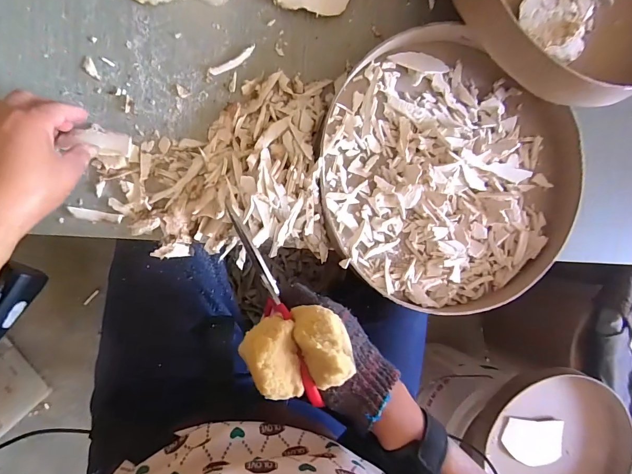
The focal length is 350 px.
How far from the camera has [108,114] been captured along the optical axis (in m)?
0.352

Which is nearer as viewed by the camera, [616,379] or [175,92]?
[175,92]

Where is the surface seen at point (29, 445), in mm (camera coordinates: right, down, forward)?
(-693, 505, 823)

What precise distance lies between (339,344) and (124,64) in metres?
0.345

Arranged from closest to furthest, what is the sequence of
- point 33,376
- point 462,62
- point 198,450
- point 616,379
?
1. point 198,450
2. point 462,62
3. point 616,379
4. point 33,376

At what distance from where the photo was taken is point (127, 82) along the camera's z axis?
353 mm

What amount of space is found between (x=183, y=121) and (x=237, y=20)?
0.397ft

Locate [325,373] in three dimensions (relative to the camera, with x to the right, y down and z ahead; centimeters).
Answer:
(0.7, 10.0, 25.4)

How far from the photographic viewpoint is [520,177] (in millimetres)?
409

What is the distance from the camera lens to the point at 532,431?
63.0 centimetres

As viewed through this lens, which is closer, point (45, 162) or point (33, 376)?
point (45, 162)

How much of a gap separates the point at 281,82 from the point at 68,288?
845 mm

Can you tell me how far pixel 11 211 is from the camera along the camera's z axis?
246 mm

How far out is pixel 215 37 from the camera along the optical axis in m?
0.365

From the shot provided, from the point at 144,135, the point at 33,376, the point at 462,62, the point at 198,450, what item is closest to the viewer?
the point at 198,450

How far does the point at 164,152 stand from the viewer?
361 millimetres

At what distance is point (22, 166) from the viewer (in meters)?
0.255

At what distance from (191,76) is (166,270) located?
0.213 metres

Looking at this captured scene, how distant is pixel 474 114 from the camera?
1.330ft

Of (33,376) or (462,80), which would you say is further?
(33,376)

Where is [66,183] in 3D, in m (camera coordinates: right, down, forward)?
(-0.205, -0.044, 0.283)

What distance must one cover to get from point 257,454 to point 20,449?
0.928m

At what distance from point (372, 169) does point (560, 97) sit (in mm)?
206
